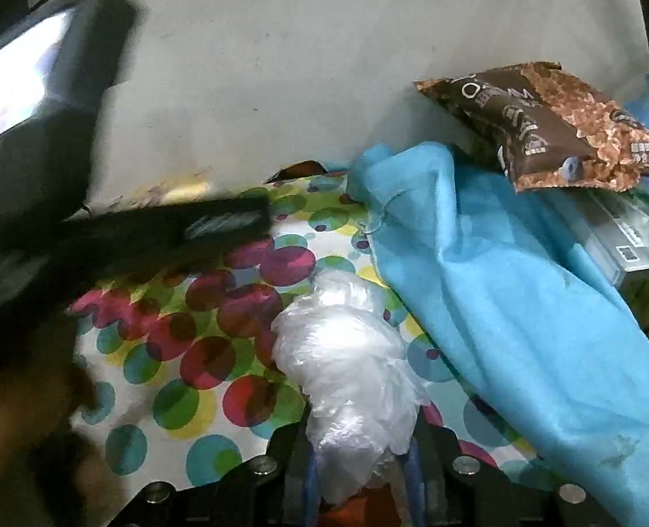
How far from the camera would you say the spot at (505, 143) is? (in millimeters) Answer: I'd estimate 150 millimeters.
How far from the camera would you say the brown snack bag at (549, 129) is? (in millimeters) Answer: I'd estimate 133 millimeters.
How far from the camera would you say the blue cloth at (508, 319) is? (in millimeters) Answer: I'd estimate 102 millimeters.
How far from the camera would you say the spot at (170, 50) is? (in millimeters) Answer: I'd estimate 192 millimeters.
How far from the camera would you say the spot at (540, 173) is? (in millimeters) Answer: I'd estimate 125 millimeters.
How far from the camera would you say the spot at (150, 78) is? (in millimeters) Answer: I'd estimate 203 millimeters.
